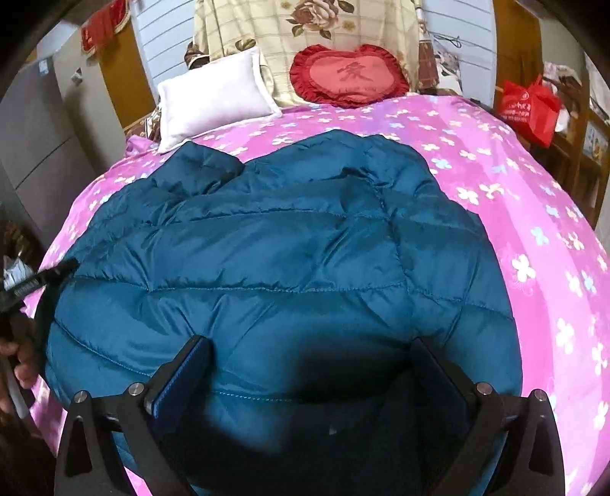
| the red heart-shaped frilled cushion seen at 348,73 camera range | 0.64 m |
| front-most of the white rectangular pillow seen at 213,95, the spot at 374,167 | The spot at 374,167 |
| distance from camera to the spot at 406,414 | 0.09 m |
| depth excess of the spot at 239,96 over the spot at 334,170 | 0.41 m |
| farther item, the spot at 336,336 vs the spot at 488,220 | The spot at 488,220 |
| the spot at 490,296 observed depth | 0.11 m |
